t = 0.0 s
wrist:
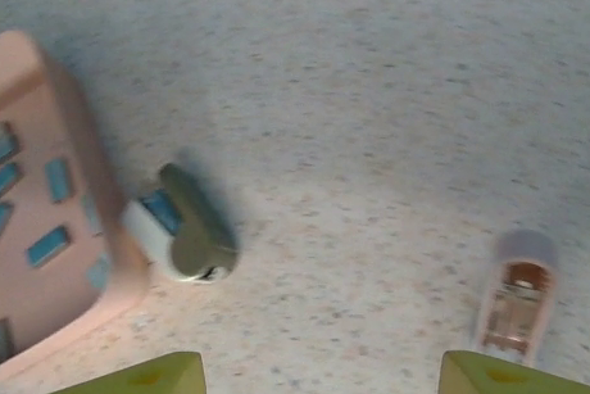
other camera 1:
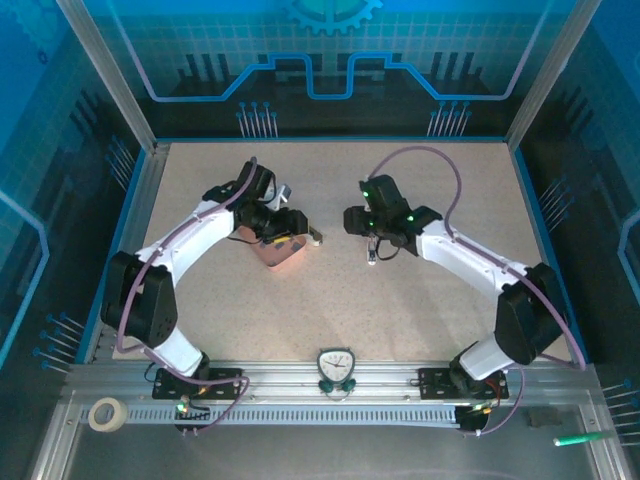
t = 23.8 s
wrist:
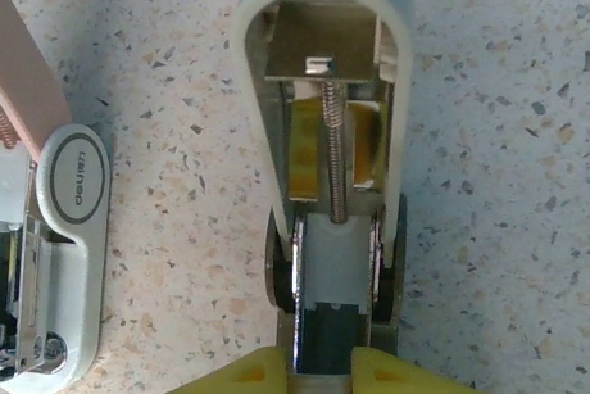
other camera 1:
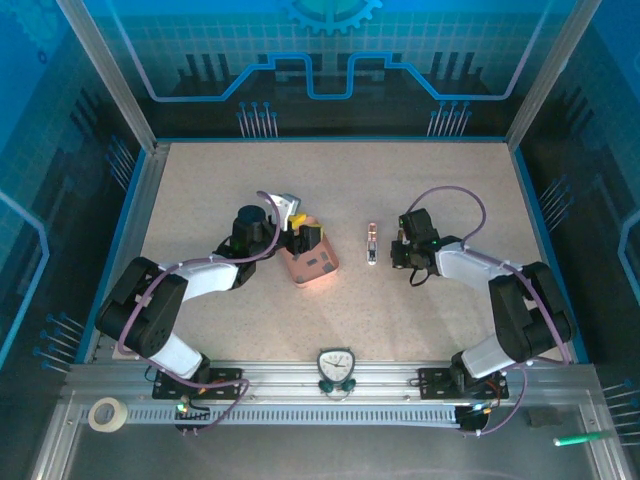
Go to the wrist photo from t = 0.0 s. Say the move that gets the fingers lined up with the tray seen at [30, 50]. 0.176 metres to the left; 0.014 metres up
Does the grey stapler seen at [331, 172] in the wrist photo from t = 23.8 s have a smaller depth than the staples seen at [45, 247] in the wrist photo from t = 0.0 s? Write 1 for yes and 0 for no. 1
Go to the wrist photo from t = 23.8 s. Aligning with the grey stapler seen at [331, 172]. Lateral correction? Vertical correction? 0.002 metres to the right; 0.037 metres up
